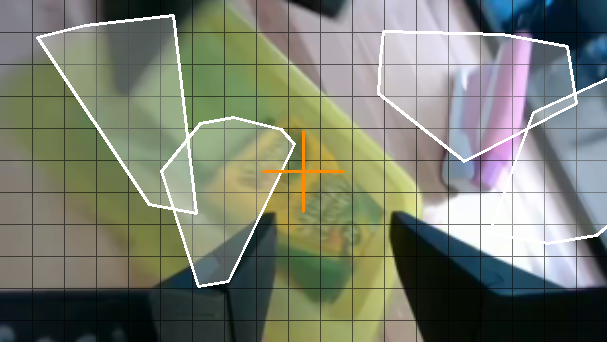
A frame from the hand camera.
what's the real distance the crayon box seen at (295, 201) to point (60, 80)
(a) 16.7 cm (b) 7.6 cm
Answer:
(a) 16.7 cm
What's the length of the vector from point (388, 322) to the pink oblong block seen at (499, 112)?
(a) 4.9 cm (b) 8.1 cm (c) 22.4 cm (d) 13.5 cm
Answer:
(c) 22.4 cm
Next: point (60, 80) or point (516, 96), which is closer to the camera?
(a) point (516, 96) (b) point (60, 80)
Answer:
(b) point (60, 80)
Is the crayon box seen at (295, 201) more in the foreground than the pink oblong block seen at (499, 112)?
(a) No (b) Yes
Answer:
(b) Yes
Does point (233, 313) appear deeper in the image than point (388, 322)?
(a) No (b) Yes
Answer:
(a) No
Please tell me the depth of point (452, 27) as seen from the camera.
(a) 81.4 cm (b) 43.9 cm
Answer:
(b) 43.9 cm
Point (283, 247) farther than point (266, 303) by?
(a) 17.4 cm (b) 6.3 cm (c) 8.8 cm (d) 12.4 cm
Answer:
(d) 12.4 cm
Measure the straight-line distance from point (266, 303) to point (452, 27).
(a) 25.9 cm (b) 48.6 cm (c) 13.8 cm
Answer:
(b) 48.6 cm
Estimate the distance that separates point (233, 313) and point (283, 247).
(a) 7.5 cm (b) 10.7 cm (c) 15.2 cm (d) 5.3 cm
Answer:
(c) 15.2 cm
